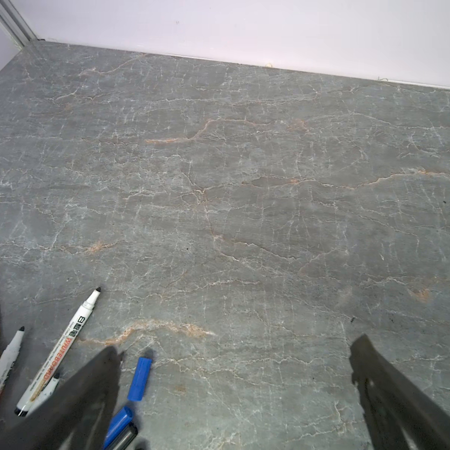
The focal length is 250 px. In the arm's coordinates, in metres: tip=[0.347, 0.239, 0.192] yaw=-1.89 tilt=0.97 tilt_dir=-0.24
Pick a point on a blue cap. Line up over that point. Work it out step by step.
Blue cap: pixel (140, 376)
Going straight down, the gripper lands at: (257, 361)
Offset right in the image ~ -0.114 m
Offset up in the image ~ -0.011 m
Image right, in the arm's axes = (cos(yaw), sin(yaw)) = (cos(-1.89), sin(-1.89)) = (-0.314, -0.949)
Image up, in the arm's axes = (-sin(yaw), cos(yaw)) = (0.949, -0.314)
Move = offset right * image right + offset up * image up = -0.114 * (-0.314, -0.949) + (-0.011) * (0.949, -0.314) = (0.025, 0.112) m
Goal = tip + move = (0.347, 0.239) + (0.025, 0.112) = (0.372, 0.351) m
Length of the move = sqrt(0.025**2 + 0.112**2) = 0.115 m
Lined up before moving (within 0.02 m)? 0.115 >= 0.02, so no
